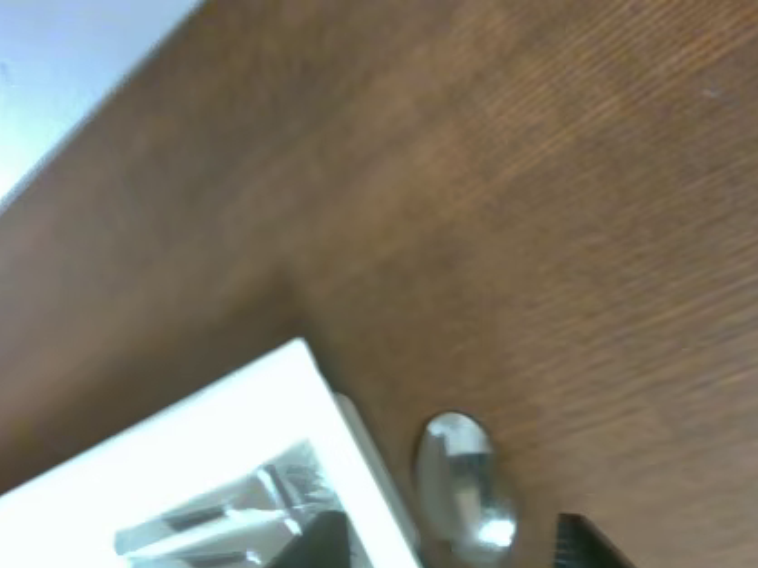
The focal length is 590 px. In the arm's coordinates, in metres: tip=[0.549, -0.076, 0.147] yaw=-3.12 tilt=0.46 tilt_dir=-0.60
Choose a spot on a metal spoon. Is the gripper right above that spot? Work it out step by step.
Metal spoon: at (468, 507)
Where the gripper would land: (590, 355)
Gap right in the image ≈ -0.052 m
Gap up in the image ≈ -0.075 m
Image right, in the arm's axes = (cos(yaw), sin(yaw)) = (cos(-3.12), sin(-3.12)) = (-1.000, -0.022)
Image up, in the arm's axes = (-sin(yaw), cos(yaw)) = (0.022, -1.000)
Move = gap right · image right + gap up · image up = -0.052 · (-1.000, -0.022) + (-0.075) · (0.022, -1.000) = (0.050, 0.076) m
New position = tip + move = (0.549, -0.076) + (0.050, 0.076) = (0.599, 0.000) m
Distance to move = √(0.050² + 0.076²) = 0.091 m
Lined up (within 0.02 m)? 0.091 ≥ 0.02, so no
